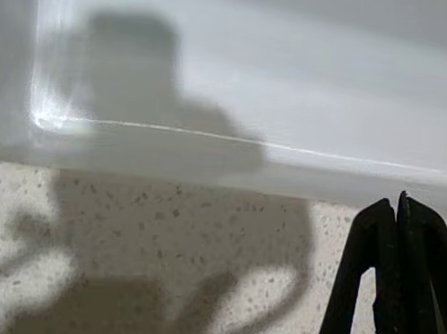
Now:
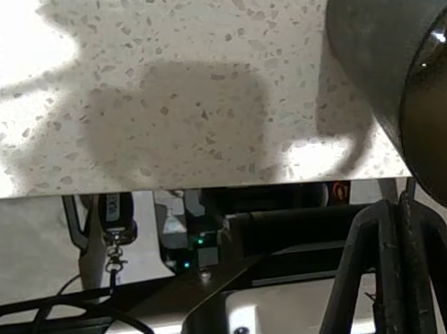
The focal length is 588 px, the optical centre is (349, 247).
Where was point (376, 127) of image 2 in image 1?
out of view
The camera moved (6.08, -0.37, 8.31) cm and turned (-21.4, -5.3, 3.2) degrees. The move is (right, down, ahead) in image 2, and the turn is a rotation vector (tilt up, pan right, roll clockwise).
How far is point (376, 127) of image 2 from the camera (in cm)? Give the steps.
Same point in image 1: out of view, so can't triangulate
Depth ~ 28.7 cm
